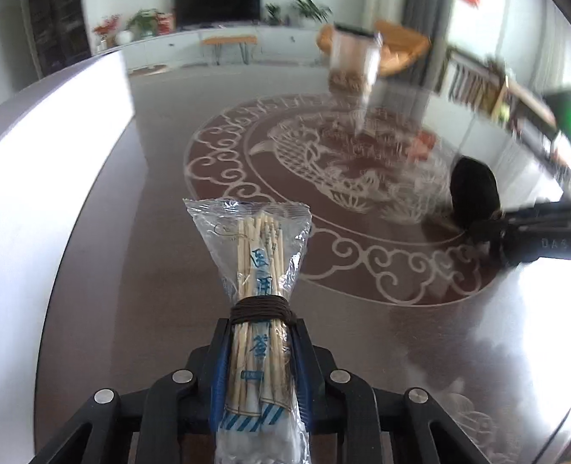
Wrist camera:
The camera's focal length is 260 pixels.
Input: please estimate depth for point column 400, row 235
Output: 0.19 m
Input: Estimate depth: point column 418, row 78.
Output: 2.21 m
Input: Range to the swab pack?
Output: 0.08 m
